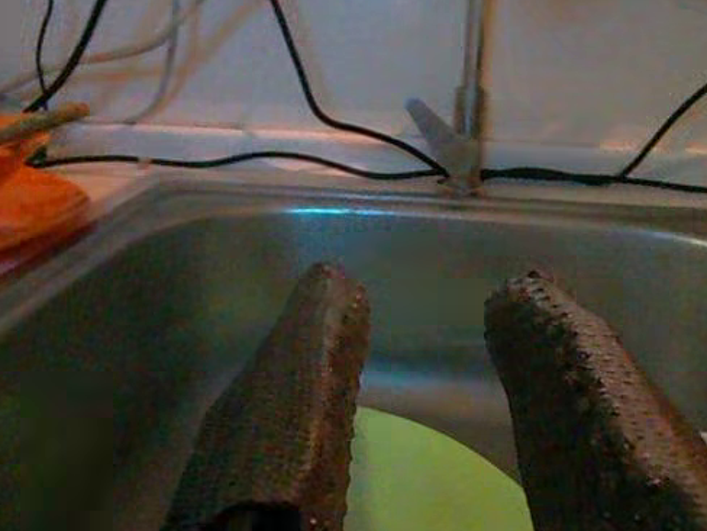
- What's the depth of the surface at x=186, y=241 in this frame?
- 0.450 m
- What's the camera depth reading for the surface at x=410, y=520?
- 0.386 m
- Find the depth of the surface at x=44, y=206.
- 0.432 m
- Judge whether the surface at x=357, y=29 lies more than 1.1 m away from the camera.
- no
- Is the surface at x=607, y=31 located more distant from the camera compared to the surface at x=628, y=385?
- yes
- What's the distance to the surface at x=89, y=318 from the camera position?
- 0.357 m
